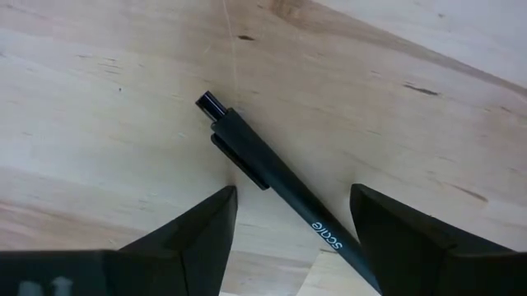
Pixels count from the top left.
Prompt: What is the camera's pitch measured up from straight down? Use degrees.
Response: 24

